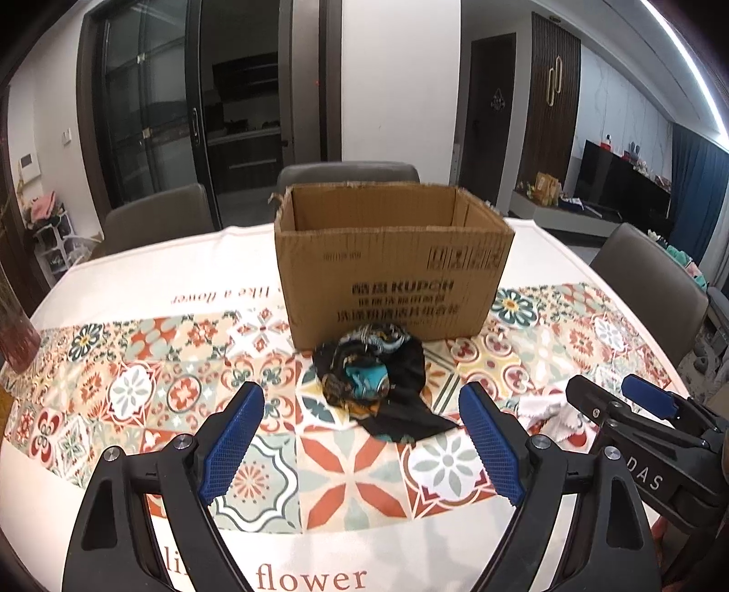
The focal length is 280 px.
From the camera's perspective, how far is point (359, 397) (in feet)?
0.796

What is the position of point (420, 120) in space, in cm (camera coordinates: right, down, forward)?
(29.8, -94.5, 114.8)

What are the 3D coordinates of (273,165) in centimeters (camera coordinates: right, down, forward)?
(-102.5, -168.6, 284.0)

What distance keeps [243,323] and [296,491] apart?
0.235 metres

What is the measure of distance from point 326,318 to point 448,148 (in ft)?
4.571

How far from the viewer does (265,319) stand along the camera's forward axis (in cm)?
36.5

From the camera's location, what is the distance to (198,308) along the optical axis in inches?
14.99

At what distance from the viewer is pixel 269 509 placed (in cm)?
18.6

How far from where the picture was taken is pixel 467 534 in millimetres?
167

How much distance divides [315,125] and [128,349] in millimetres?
1390

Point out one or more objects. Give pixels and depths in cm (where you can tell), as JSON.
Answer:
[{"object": "reddish glass vase", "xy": [18, 337]}, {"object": "open cardboard box", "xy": [392, 260], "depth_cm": 24.7}, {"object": "crumpled dark scarf", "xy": [378, 378], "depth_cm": 24.9}]

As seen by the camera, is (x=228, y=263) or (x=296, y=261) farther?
(x=228, y=263)

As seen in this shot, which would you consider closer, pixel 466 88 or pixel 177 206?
pixel 177 206

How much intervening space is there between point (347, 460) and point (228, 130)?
12.415ft

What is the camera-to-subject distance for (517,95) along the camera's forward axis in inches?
68.91

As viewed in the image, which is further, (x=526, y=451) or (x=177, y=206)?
(x=177, y=206)

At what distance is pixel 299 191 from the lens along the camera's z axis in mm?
330

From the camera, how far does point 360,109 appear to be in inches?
42.76
